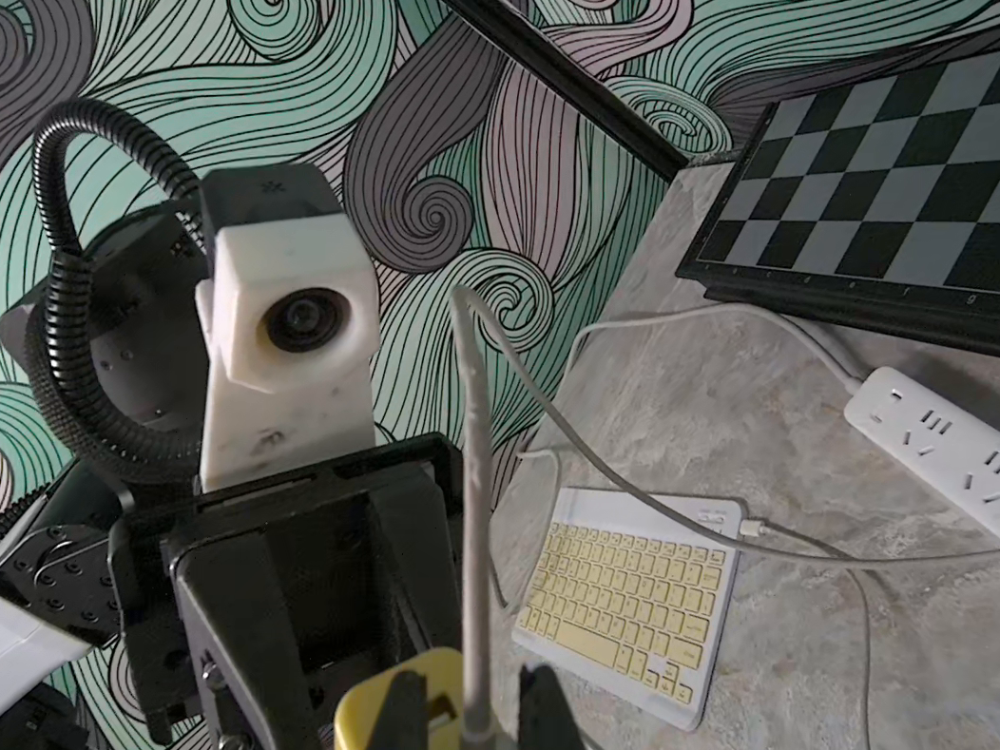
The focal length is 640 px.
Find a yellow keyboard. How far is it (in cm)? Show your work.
Position in the image: (621, 603)
Edges: (592, 684), (664, 538)
Size in pixels = sqrt((664 - 592)^2 + (684 - 538)^2) = 163 px
Real size ≈ 12.4 cm
Depth = focal length * real size / size in pixels = 640 * 12.4 / 163 = 48.7 cm
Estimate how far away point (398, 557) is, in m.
0.164
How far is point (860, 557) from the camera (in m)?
0.379
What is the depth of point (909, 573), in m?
0.355
